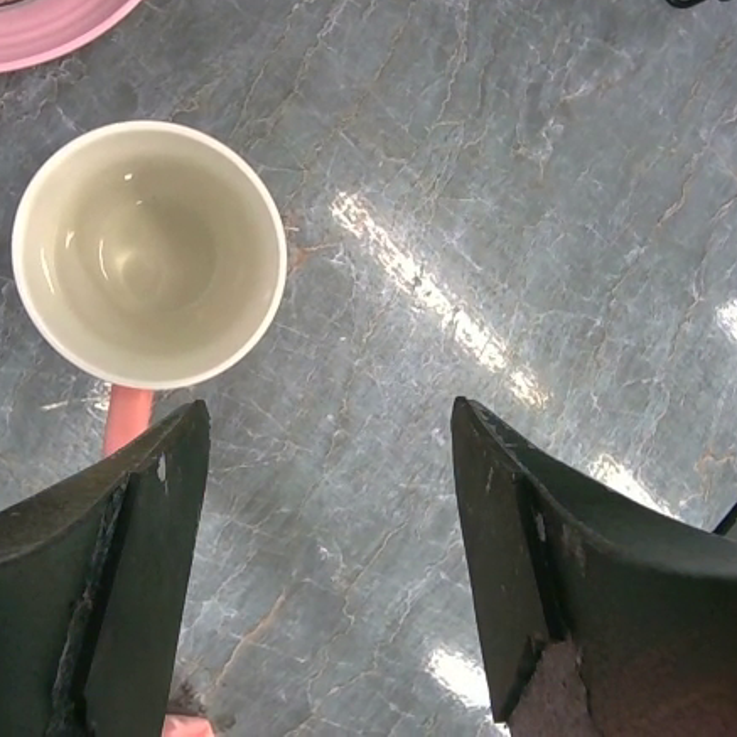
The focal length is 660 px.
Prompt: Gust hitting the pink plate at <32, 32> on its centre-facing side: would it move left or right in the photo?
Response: left

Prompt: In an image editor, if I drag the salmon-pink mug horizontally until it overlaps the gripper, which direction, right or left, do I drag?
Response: right

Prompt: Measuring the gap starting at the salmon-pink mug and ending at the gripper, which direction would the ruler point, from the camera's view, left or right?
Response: right

